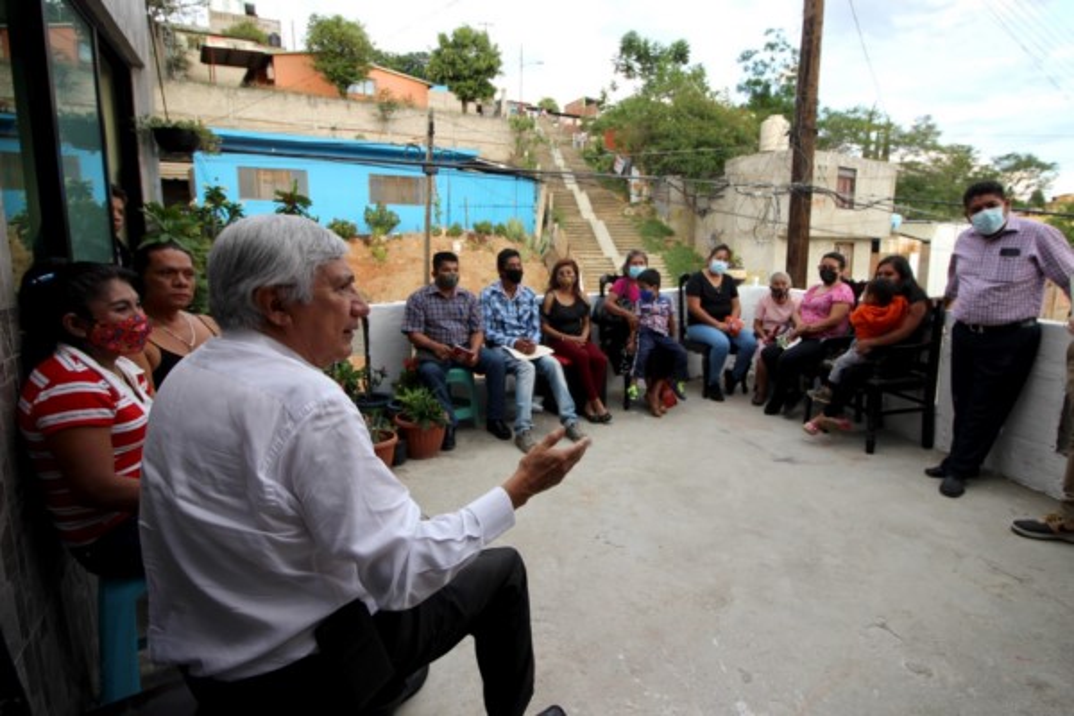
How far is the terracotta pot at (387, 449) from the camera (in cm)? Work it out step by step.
Edge pixels: (395, 431), (388, 467)
Physical span ~ 22.0 cm
Apparent span = sqrt((395 - 388)**2 + (467 - 431)**2) = 37 px
Focal length ~ 640 px
Depth = focal length * physical span / apparent span = 640 * 22.0 / 37 = 380.5 cm
